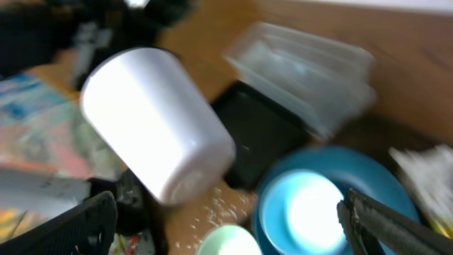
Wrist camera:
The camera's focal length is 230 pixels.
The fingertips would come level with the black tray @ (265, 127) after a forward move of 38.9 centimetres.
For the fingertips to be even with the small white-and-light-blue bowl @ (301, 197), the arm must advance 22.1 centimetres.
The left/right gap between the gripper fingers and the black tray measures 8.7 centimetres to the right.
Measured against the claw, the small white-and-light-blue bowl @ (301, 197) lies right.
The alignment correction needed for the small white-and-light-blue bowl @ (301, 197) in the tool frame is 12.4 centimetres to the right and 19.0 centimetres down.
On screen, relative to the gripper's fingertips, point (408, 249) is lower.
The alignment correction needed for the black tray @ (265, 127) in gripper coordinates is 8.7 centimetres to the right and 14.2 centimetres down.
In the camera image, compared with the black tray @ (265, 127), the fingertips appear lower.
